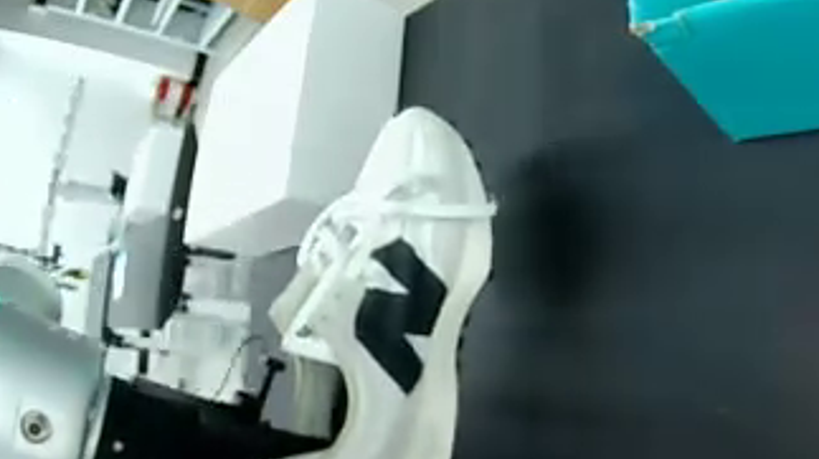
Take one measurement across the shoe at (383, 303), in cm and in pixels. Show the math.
Physical size: about 12.6 cm
Edges: (290, 284), (464, 320)
Size in the image = sqrt((464 - 290)^2 + (320 - 284)^2) = 178 px
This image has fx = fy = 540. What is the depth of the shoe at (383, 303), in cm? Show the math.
Distance from the camera = focal length * physical size / size in the image = 540 * 12.6 / 178 = 38.2 cm
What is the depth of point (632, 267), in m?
0.385
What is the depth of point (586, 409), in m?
0.399
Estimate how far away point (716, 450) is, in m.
0.313
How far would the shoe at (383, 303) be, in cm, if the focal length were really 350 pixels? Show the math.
Distance from the camera = focal length * physical size / size in the image = 350 * 12.6 / 178 = 24.8 cm
